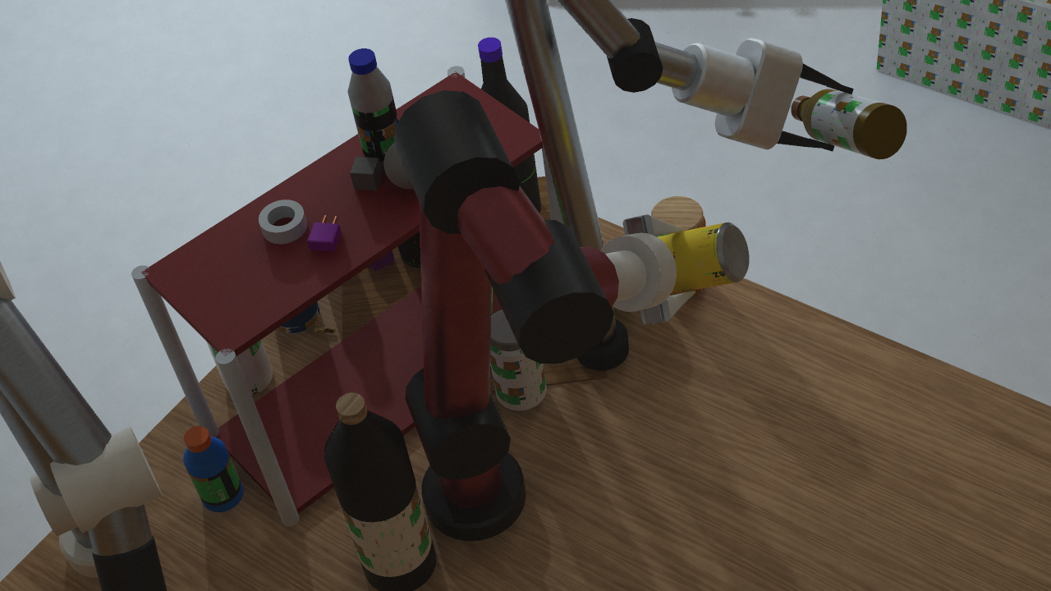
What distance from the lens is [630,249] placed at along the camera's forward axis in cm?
155.3

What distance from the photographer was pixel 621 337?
6.359 feet

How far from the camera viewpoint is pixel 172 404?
3.042 meters

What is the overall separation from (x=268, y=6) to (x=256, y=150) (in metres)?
0.550

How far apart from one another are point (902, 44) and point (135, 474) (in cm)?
237.3

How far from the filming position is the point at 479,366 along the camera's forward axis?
161.5 centimetres

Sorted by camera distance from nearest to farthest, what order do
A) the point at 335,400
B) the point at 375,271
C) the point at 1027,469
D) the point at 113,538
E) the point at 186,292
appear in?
the point at 113,538, the point at 186,292, the point at 1027,469, the point at 335,400, the point at 375,271

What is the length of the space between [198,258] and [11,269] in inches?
71.18

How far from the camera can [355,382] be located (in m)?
1.967

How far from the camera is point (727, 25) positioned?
364.9 cm

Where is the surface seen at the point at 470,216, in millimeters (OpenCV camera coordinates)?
(-51, -74, 1412)

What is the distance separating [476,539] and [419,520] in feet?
0.389

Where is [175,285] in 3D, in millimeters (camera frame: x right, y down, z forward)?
(-393, -12, 1688)

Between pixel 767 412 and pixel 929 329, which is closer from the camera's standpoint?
pixel 767 412

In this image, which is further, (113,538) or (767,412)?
(767,412)

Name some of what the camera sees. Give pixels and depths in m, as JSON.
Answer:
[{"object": "plug", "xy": [324, 235], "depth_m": 1.692}]

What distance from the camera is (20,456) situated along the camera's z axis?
2.993 metres

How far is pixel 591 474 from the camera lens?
6.065 ft
